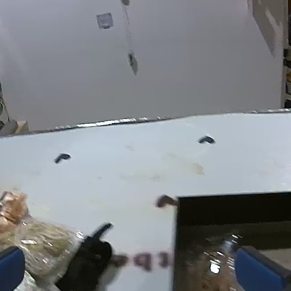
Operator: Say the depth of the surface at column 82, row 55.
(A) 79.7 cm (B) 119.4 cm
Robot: B
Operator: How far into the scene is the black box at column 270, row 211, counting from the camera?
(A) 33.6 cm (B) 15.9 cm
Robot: A
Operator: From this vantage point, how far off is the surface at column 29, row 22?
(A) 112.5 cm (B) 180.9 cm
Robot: A
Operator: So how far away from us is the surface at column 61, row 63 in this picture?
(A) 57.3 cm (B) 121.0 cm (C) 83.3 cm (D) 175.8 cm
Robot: B
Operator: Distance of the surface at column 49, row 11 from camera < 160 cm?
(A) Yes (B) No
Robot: A
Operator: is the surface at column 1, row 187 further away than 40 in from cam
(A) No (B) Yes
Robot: A
